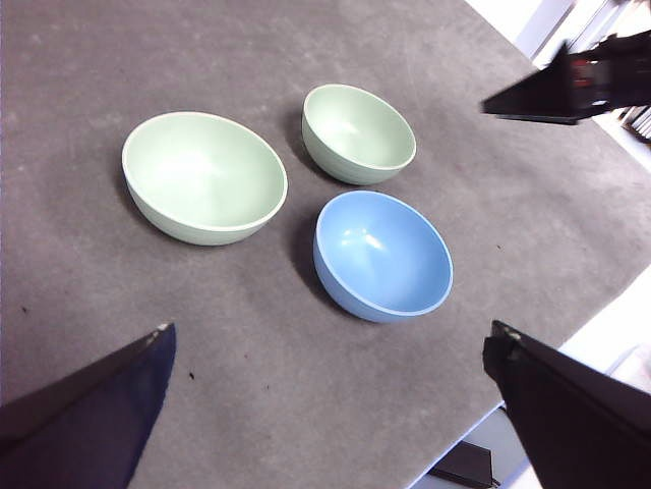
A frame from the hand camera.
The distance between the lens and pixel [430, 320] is 46.7cm.
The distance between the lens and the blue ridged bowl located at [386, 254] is 47.8cm.
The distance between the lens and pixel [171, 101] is 51.3cm.
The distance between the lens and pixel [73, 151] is 42.6cm.
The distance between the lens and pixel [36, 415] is 6.7cm.
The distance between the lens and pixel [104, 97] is 47.9cm.
